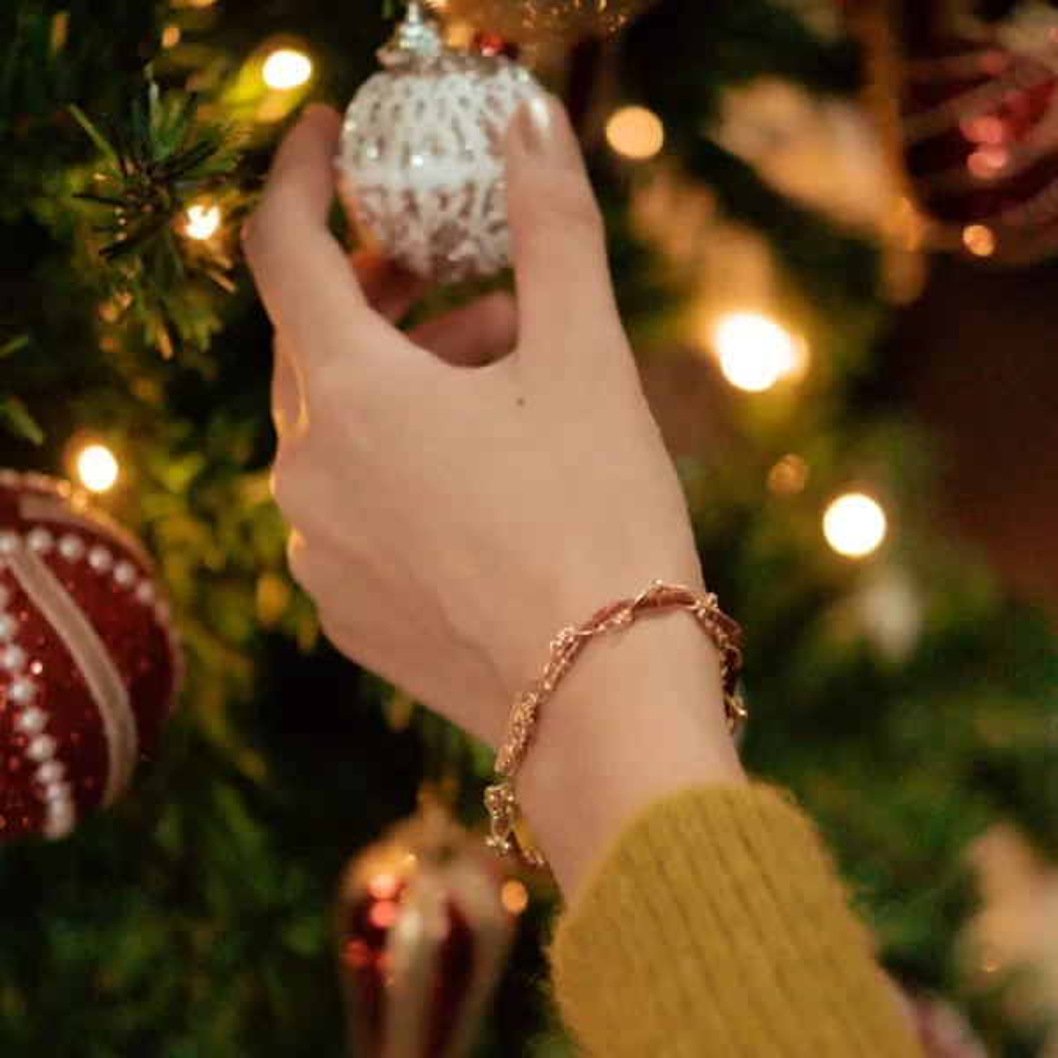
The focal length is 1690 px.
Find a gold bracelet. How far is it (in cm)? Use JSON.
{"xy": [556, 676], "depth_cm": 37.2}
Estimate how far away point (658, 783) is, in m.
0.35
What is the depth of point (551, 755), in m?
0.38
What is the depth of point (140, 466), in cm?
49.1
